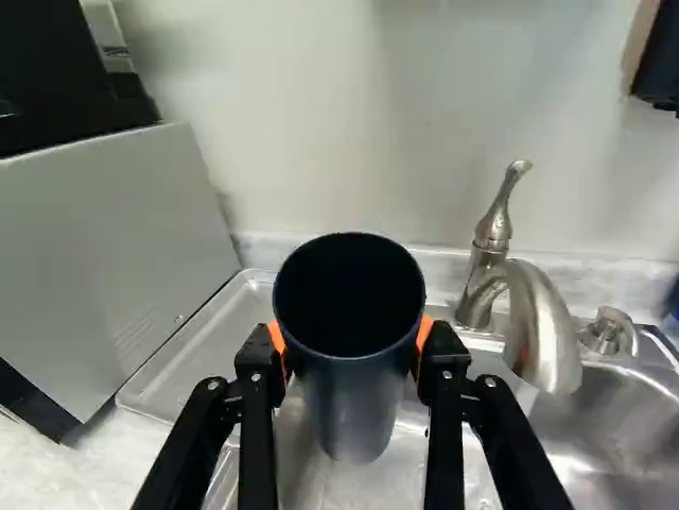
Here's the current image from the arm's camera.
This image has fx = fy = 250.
For my depth test, please say which of the surface at (290, 225) and the surface at (373, 486) is the farther object.
a. the surface at (373, 486) b. the surface at (290, 225)
b

How far into the scene is the surface at (543, 308), counting from the camera?
a. 7.7 inches b. 16.6 inches
a

Which would the camera see as farther away: the surface at (632, 339) or the surface at (336, 487)?
a. the surface at (336, 487) b. the surface at (632, 339)
a

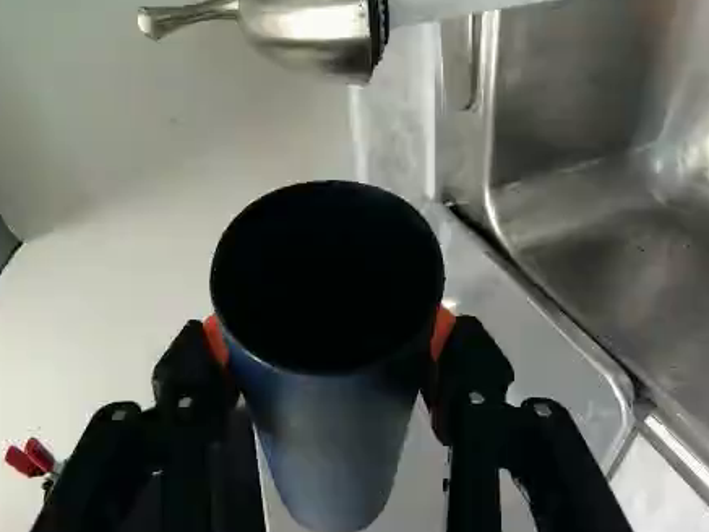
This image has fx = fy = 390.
For my depth test, please say which of the surface at (294, 441) and the surface at (81, 253) is the farther object.
a. the surface at (294, 441) b. the surface at (81, 253)
b

How far into the scene is the surface at (445, 70), counting from the camera?
a. 15.6 inches b. 7.8 inches
a

Which would the camera see as farther away: the surface at (244, 93) or the surface at (672, 331)?
a. the surface at (672, 331) b. the surface at (244, 93)
b

